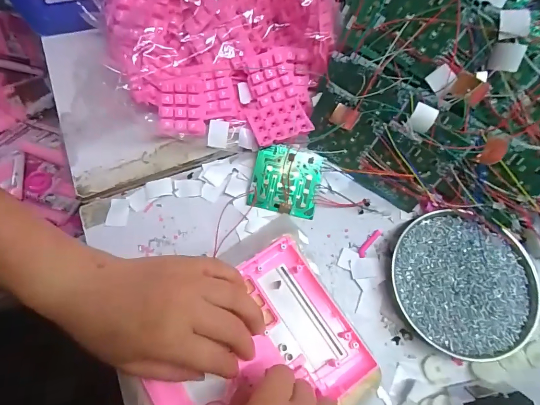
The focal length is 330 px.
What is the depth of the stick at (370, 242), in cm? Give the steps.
Edge pixels: (380, 230), (359, 257)
True size ≈ 3.5 cm
Size in pixels = √((380 - 359)² + (257 - 230)²) = 34 px
Distance from the camera = focal length · true size / size in pixels = 330 · 3.5 / 34 = 34.0 cm
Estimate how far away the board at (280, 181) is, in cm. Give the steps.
Edge pixels: (252, 172), (319, 187)
True size ≈ 7.3 cm
Size in pixels = √((319 - 252)² + (187 - 172)²) = 69 px
Distance from the camera = focal length · true size / size in pixels = 330 · 7.3 / 69 = 34.9 cm
